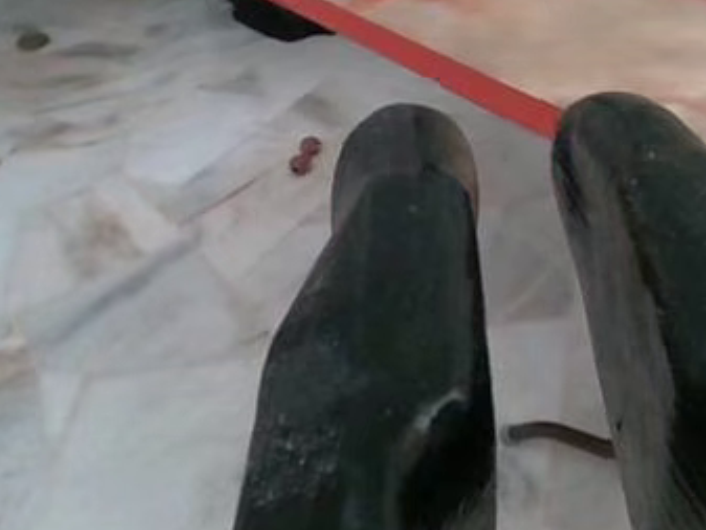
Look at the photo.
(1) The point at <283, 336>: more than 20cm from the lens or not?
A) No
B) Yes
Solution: A
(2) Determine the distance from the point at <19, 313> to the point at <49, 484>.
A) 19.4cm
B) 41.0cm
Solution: B
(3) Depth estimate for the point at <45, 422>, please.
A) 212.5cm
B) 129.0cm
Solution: B
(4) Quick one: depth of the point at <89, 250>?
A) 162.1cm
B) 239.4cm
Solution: A
